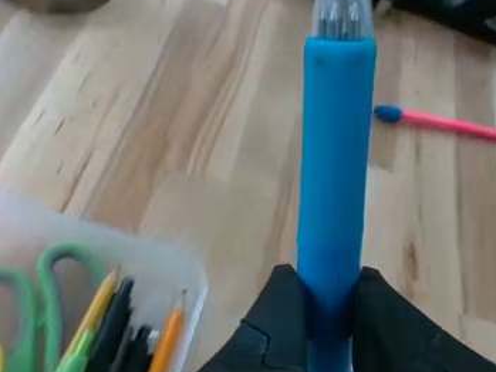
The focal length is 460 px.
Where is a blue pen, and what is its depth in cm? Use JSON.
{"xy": [340, 48], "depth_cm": 7.9}
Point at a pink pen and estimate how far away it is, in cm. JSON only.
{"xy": [390, 112], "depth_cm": 38.3}
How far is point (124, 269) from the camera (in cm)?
24.7
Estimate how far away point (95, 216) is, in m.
0.28
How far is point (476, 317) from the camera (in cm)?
32.5
